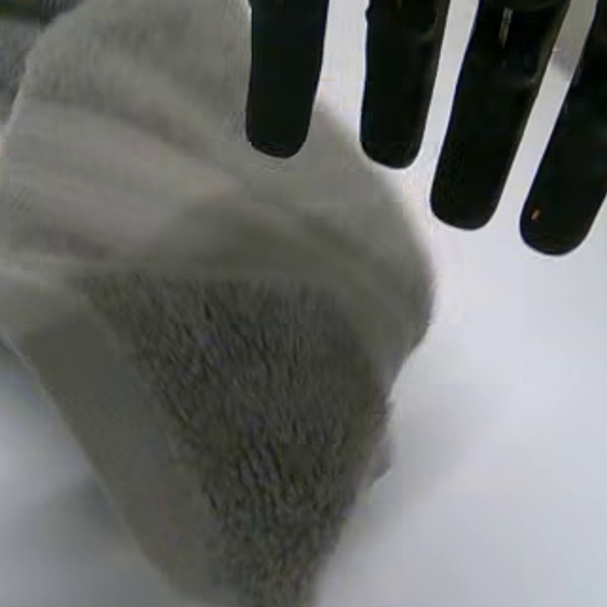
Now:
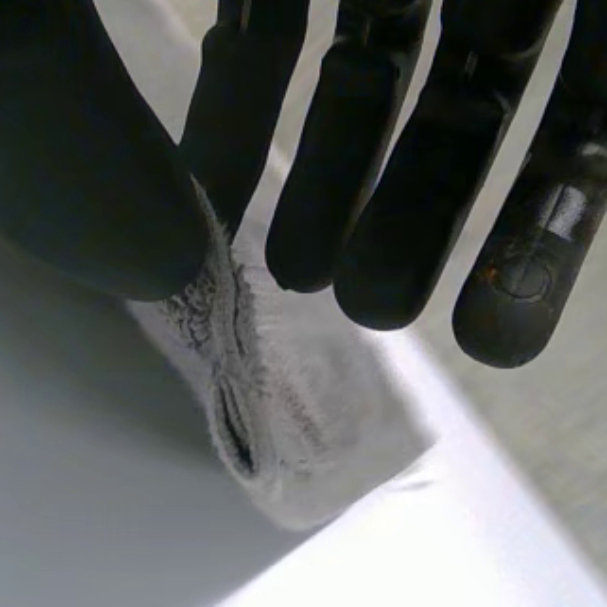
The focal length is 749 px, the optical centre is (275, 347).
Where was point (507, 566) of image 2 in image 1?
out of view
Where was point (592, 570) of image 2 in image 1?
out of view
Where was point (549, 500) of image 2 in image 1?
out of view
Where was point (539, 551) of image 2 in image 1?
out of view
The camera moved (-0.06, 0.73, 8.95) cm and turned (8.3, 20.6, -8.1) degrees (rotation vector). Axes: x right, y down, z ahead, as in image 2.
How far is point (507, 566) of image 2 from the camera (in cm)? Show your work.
In image 1: out of view, so can't triangulate
Estimated depth ≈ 46.3 cm
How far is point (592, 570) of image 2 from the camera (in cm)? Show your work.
In image 1: out of view, so can't triangulate
Estimated depth ≈ 58.6 cm
